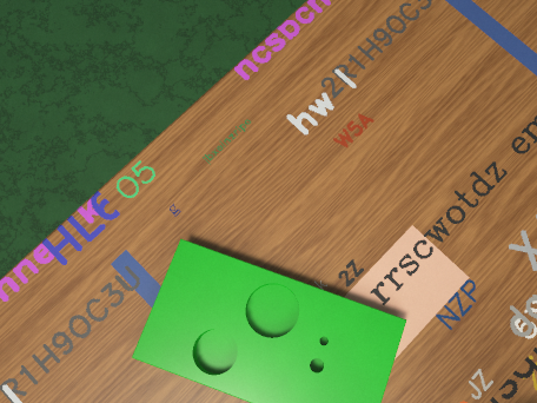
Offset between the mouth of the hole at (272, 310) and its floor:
0.8 cm
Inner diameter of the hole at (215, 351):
2.7 cm
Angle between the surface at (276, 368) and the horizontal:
0 deg
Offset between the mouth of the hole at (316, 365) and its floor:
1.1 cm
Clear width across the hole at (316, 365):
0.9 cm
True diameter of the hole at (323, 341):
0.5 cm
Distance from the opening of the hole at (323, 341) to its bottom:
0.8 cm
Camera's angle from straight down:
15 deg
